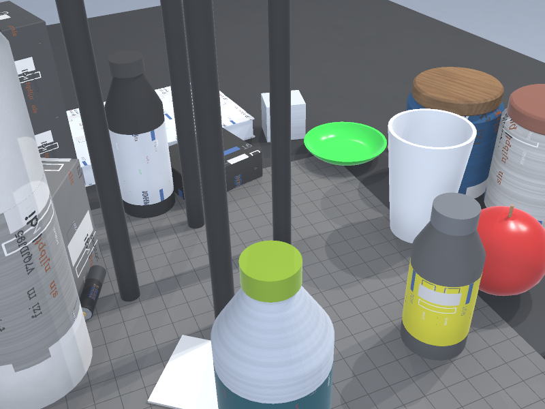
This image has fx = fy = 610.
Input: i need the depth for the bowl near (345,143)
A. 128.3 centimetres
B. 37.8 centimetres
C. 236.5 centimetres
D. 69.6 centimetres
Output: D.
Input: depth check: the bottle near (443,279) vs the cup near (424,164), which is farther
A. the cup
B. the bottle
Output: A.
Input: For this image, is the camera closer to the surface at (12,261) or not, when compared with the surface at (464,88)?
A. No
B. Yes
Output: B.
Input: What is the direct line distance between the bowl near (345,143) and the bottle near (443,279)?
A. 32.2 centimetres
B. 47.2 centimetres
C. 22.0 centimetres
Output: A.
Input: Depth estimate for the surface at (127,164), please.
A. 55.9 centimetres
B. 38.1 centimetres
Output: A.
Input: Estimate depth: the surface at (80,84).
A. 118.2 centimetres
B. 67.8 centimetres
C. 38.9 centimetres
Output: C.
